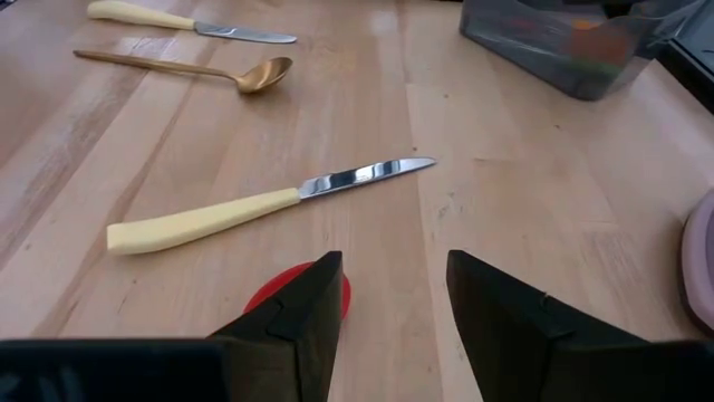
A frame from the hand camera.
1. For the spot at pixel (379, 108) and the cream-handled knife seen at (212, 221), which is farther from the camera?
The spot at pixel (379, 108)
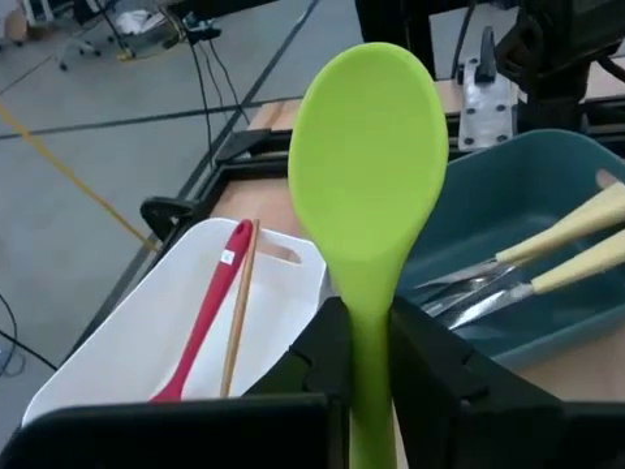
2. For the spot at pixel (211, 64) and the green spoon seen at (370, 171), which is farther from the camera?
The spot at pixel (211, 64)
